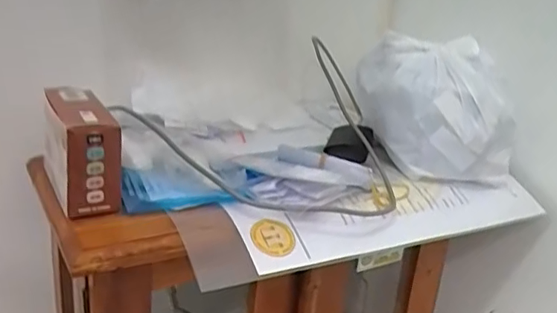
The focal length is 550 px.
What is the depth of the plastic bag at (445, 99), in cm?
49.8
